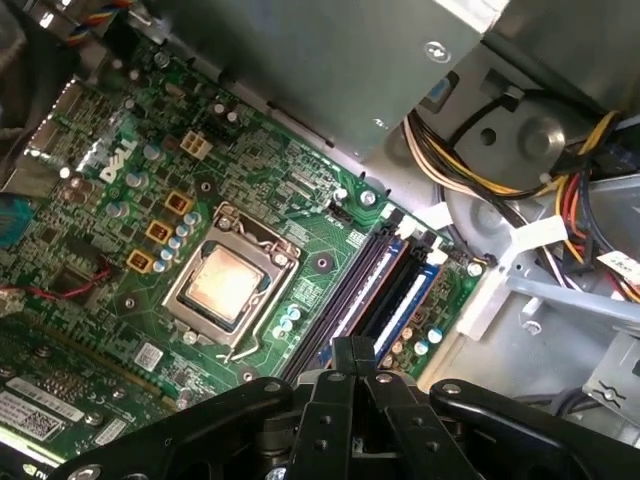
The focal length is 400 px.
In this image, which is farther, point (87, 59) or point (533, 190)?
point (533, 190)

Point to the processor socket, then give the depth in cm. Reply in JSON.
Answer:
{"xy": [222, 285], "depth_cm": 21.0}

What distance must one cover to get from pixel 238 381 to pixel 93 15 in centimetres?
19.0

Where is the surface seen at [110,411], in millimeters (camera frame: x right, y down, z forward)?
(-95, 75, 176)

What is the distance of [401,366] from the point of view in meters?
0.22

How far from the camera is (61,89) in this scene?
0.16 m

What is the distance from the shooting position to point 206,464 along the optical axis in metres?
0.09

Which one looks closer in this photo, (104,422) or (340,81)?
(340,81)

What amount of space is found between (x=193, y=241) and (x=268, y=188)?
0.160 feet

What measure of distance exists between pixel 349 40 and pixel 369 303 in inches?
4.92

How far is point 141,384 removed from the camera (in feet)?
0.68

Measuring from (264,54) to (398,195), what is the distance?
0.11 m

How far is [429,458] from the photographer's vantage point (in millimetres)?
76

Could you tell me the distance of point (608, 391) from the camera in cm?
18.5

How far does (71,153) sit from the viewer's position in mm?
207

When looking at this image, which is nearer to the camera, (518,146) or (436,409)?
(436,409)

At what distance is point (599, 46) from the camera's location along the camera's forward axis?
7.07 inches

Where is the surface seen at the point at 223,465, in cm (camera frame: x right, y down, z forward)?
(-2.4, 5.5, 9.7)
